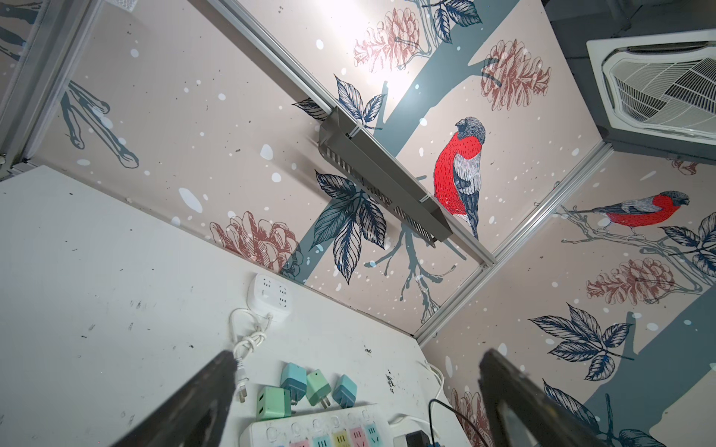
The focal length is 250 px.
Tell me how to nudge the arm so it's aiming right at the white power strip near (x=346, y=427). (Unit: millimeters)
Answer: Left by 13 millimeters / down by 412 millimeters
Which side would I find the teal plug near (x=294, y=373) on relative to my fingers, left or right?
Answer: Left
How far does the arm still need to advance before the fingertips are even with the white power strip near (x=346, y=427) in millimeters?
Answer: About 177 millimeters
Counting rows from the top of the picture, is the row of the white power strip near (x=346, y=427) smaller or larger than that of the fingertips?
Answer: Larger
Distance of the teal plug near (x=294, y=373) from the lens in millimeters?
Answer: About 453 millimeters
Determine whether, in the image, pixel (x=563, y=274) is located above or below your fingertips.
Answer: Above
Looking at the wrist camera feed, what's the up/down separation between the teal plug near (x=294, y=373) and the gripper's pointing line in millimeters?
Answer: Down by 349 millimeters
